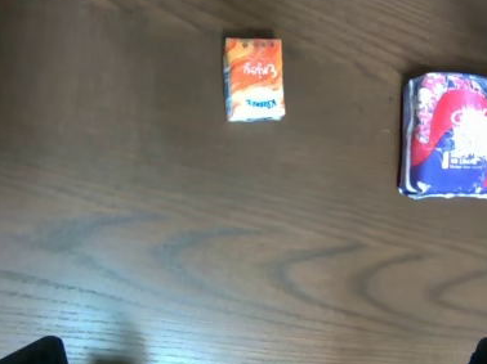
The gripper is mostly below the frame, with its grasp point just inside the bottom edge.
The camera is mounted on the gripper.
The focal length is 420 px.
If I want the fingers aimed exactly at the orange packet, how do I shift them without going forward?
Left 1.1 cm, then up 1.1 cm.
How far is the orange packet beyond where the jaws currently end, along the gripper axis?
[A] 7.2 cm
[B] 33.3 cm
[C] 15.5 cm
[B]
